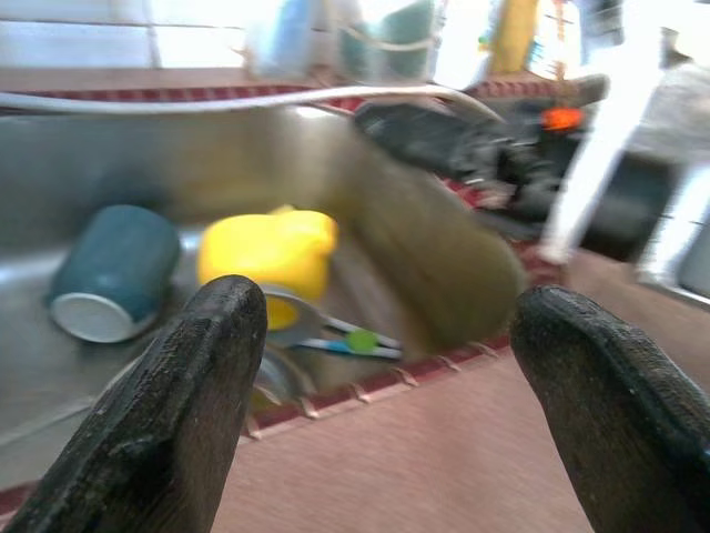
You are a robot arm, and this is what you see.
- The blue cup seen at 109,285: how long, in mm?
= 111
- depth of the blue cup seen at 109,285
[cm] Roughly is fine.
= 32
